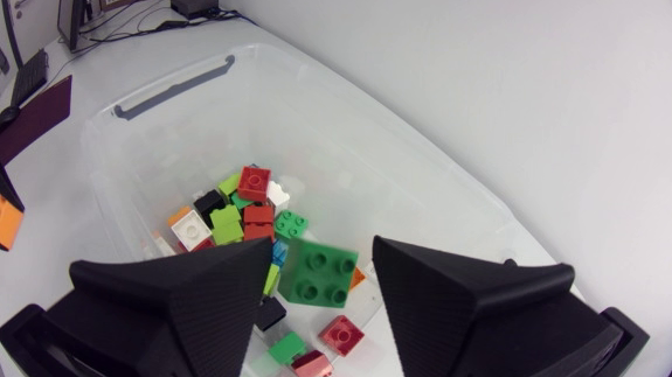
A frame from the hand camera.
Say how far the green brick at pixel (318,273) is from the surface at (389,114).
About 16.4 inches.
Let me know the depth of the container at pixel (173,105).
About 7.6 inches.
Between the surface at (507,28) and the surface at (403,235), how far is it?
About 12.9 inches.
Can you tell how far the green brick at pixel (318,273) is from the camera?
About 5.2 inches.
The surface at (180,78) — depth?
About 7.2 inches.
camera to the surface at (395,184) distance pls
About 7.9 inches.
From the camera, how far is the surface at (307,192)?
About 10.9 inches.
